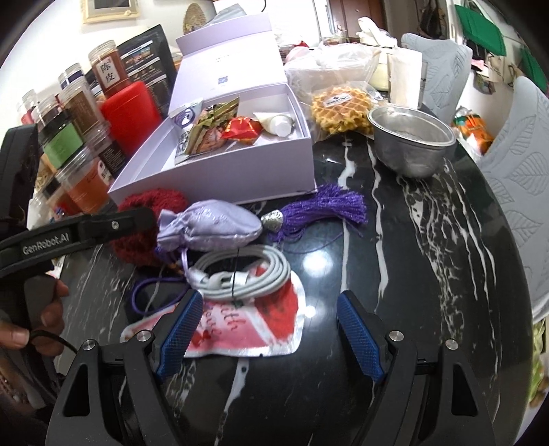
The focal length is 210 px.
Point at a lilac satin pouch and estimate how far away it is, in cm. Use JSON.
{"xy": [212, 225], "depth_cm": 13.0}
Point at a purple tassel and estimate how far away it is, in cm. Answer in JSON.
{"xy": [330, 202], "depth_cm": 17.1}
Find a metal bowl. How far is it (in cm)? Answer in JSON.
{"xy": [412, 143], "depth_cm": 13.9}
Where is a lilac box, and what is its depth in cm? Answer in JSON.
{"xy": [243, 65], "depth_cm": 29.9}
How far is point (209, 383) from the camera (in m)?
0.110
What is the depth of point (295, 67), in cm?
24.8
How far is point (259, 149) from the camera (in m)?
0.158
